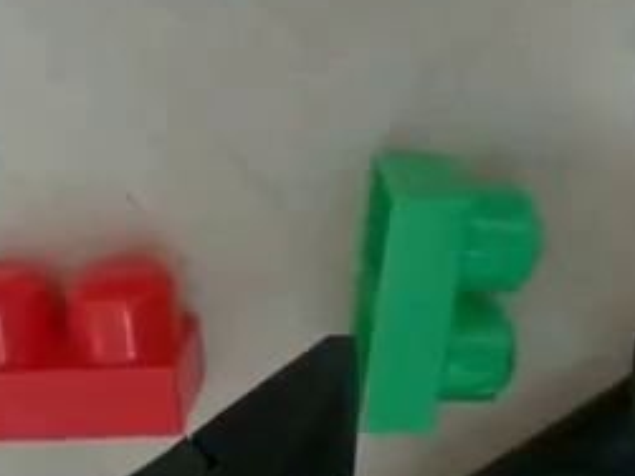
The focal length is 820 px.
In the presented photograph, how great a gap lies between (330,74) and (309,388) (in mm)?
122

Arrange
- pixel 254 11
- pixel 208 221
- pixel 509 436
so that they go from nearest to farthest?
pixel 254 11
pixel 208 221
pixel 509 436

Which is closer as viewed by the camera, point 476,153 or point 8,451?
point 476,153

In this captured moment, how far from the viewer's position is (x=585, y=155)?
7.86 inches

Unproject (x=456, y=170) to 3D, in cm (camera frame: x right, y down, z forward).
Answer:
(3.5, -1.6, 19.9)

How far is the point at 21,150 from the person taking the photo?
8.22 inches

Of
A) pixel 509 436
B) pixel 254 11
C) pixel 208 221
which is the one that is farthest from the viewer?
pixel 509 436

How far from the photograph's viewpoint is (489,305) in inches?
8.13

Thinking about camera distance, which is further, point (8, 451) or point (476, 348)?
point (8, 451)

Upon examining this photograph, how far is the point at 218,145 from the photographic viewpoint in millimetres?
205

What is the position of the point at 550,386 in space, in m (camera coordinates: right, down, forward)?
(0.067, 0.042, 0.228)

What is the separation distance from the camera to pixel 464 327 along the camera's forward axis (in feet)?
0.66

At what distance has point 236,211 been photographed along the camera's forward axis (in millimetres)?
212

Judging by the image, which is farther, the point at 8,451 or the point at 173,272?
the point at 8,451

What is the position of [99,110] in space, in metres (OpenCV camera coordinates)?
(-0.052, -0.031, 0.203)

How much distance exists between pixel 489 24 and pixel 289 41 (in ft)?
0.15

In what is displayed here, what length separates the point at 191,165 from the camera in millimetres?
208

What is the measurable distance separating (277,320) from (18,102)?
0.08 metres

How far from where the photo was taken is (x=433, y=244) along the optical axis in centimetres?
18.4

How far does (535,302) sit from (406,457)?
6.2 centimetres

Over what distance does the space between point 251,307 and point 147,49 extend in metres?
0.07

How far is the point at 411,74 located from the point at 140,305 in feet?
0.28

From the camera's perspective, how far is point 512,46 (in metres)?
0.19
